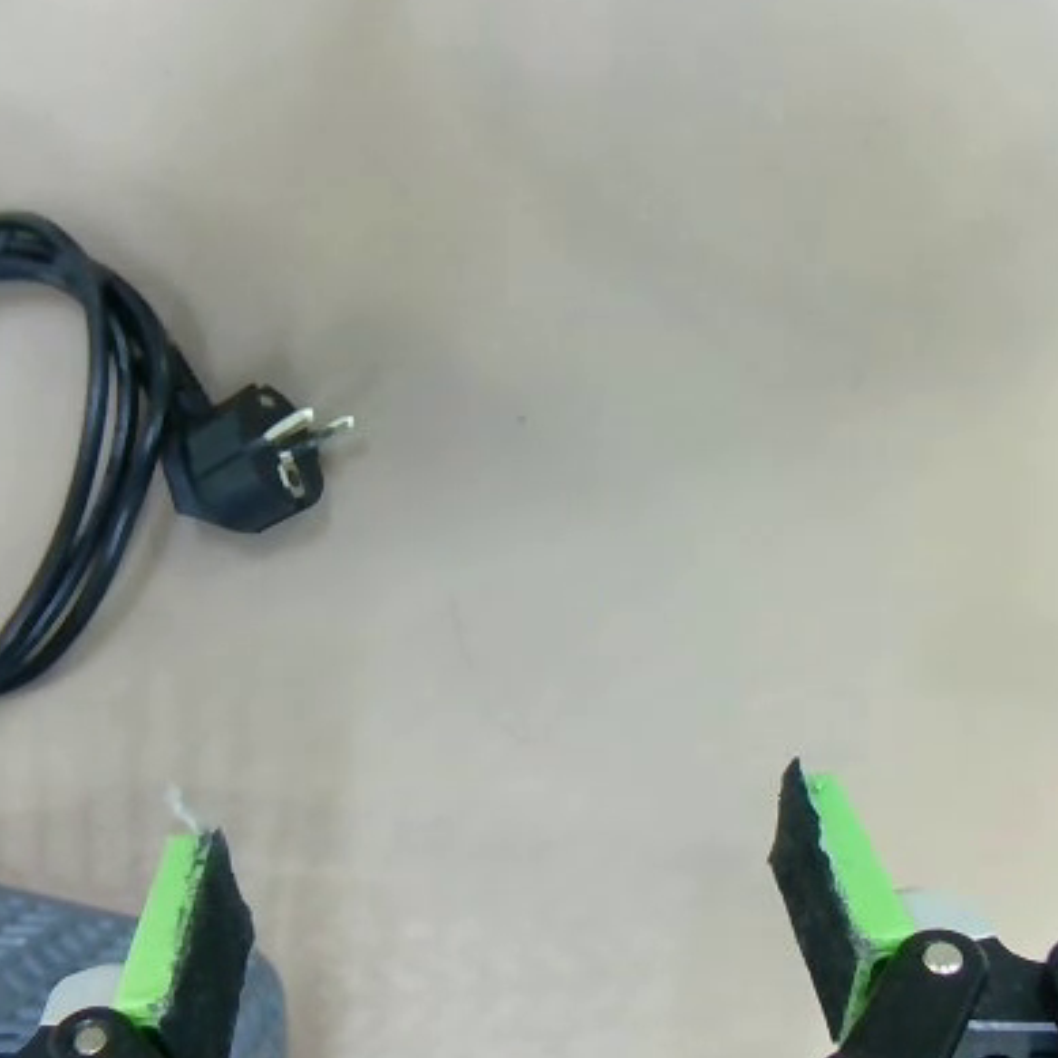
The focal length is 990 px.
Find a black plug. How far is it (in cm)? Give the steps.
Pixel: (240, 461)
Opposite edges: (225, 526), (277, 392)
Apparent size = sqrt((277 - 225)^2 + (526 - 392)^2) = 144 px
True size: about 4.0 cm
Distance from the camera = focal length * true size / apparent size = 990 * 4.0 / 144 = 27.5 cm
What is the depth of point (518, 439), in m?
0.279
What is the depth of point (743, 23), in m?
0.272
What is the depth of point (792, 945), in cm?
27.9
